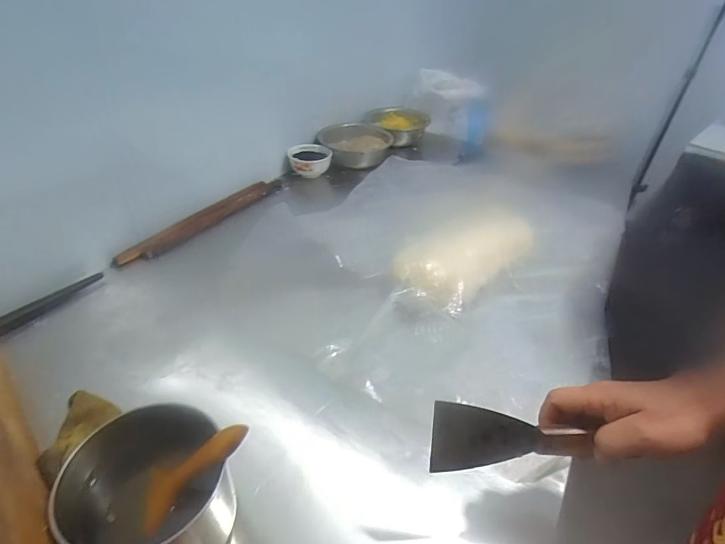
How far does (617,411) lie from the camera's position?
358 millimetres

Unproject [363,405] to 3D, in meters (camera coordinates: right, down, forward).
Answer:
(0.002, 0.171, 0.542)

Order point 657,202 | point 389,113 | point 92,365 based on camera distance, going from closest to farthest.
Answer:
1. point 92,365
2. point 389,113
3. point 657,202

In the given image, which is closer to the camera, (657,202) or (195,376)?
(195,376)

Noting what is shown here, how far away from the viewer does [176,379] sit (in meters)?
0.601

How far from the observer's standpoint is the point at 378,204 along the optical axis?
976 millimetres

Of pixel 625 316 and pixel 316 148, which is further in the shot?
pixel 316 148

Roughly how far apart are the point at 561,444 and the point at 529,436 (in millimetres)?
28

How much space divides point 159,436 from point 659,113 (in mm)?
2042

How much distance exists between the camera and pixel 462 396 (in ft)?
1.822

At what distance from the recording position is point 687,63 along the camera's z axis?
63.31 inches

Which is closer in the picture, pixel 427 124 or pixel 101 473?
pixel 101 473

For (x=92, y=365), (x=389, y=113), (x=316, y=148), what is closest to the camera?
(x=92, y=365)

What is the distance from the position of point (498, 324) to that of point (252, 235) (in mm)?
460

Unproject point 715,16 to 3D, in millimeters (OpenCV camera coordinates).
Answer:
(1247, -900, 1499)

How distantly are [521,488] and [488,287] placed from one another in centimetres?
35.0

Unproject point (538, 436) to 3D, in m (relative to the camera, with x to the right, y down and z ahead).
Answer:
(0.157, 0.147, 0.380)

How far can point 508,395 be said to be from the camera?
22.44 inches

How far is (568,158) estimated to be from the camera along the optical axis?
167.0 centimetres

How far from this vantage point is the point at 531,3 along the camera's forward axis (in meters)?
1.029

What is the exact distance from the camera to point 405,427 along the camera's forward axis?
537 mm

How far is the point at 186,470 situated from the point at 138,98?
2.986 ft

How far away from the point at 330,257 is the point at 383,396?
28.0cm
